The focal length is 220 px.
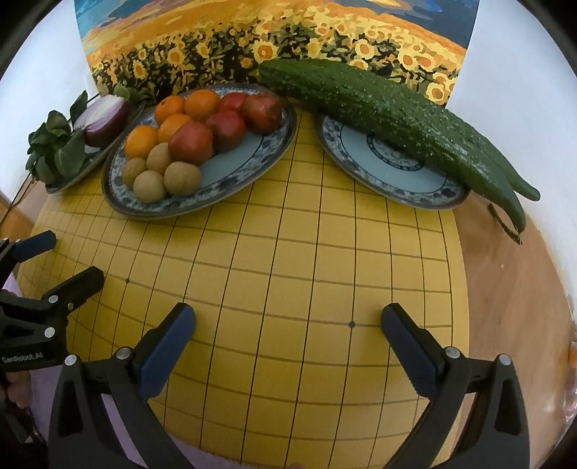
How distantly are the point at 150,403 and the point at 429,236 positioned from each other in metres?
0.208

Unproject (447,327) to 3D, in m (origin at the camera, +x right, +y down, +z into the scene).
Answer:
(0.098, 0.053, 0.105)

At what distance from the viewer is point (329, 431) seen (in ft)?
0.270

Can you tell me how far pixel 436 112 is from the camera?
12.7cm

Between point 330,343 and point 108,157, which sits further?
point 108,157

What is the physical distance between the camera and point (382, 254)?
0.417 ft

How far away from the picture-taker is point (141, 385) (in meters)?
0.048

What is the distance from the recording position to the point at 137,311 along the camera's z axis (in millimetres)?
109

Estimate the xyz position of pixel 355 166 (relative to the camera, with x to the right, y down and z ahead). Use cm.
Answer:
(4.6, -5.3, 14.5)

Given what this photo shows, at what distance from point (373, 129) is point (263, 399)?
0.190 m

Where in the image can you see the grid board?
[289, 260]

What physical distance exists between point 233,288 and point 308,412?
0.078m

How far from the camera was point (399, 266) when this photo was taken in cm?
12.4

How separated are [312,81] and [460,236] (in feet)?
0.543

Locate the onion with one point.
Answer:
(103,121)

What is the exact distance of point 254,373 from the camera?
0.098 metres

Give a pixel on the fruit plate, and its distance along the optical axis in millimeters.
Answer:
(252, 162), 148 millimeters

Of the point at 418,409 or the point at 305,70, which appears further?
the point at 305,70

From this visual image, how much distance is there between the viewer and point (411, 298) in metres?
0.114
